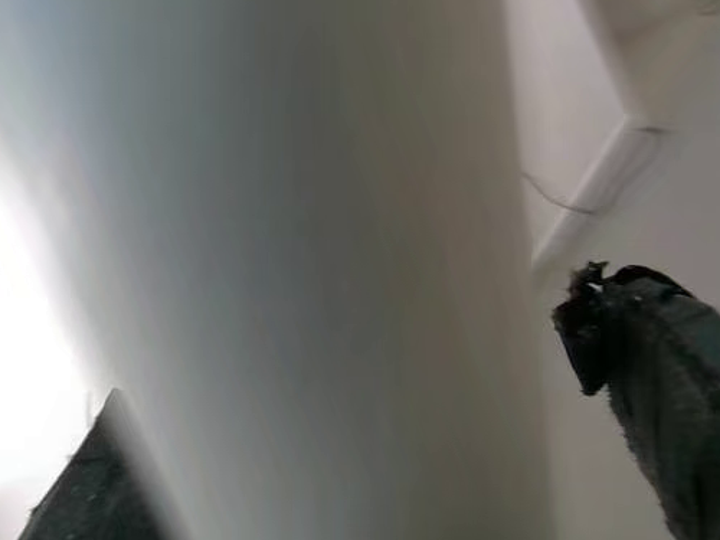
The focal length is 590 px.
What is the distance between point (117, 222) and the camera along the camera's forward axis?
62 millimetres

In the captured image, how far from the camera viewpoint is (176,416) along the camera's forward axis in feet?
0.218

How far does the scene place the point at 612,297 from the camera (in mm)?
90

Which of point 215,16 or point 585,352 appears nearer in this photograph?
point 215,16

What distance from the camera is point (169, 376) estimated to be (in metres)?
0.066

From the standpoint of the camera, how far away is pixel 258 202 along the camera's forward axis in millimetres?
60

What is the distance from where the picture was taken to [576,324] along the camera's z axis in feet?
0.284

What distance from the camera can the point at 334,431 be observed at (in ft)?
0.214

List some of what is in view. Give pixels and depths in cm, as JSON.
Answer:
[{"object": "smooth shaft", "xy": [320, 291], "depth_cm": 6.2}]

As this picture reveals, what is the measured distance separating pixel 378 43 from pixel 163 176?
2.7cm

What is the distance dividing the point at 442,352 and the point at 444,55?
38 mm

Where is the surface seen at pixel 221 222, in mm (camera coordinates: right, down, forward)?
(-14, -5, 60)

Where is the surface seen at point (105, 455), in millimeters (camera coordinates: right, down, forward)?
(-29, 21, 67)

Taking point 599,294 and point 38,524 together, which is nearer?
point 38,524

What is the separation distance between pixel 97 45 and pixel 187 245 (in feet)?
0.076

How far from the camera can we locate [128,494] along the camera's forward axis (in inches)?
2.53

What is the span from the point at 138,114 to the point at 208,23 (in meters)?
0.012
